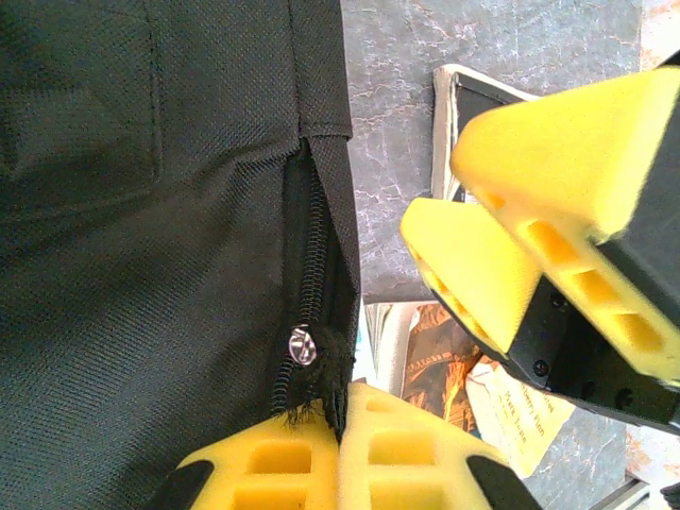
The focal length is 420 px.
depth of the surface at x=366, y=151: 28.9 cm.
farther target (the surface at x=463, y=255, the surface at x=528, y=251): The surface at x=463, y=255.
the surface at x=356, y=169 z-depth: 28.5 cm.
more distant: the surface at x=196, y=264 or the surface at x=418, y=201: The surface at x=418, y=201.
